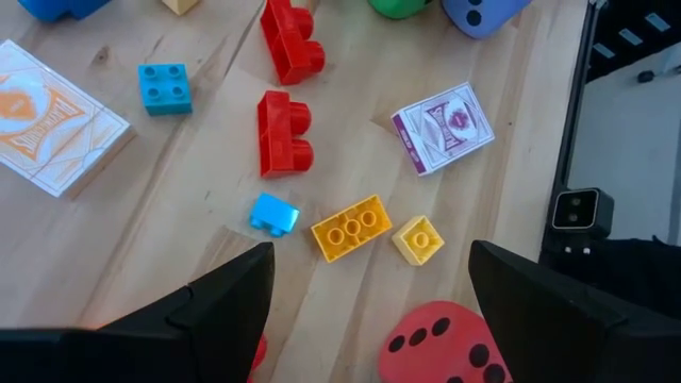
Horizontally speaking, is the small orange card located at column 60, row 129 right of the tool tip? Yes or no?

No

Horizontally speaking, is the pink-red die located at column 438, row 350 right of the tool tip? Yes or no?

Yes

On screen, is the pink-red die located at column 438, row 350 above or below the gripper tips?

Below

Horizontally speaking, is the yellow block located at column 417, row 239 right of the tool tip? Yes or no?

Yes

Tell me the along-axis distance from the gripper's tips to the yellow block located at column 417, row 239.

182 mm

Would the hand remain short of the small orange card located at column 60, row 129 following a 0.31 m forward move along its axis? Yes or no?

No

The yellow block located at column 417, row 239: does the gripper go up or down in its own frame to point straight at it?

Down

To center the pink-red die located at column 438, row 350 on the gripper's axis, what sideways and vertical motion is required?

57 mm right, 130 mm down

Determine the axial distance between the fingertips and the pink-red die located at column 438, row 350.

93 mm

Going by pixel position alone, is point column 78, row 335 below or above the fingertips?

Below

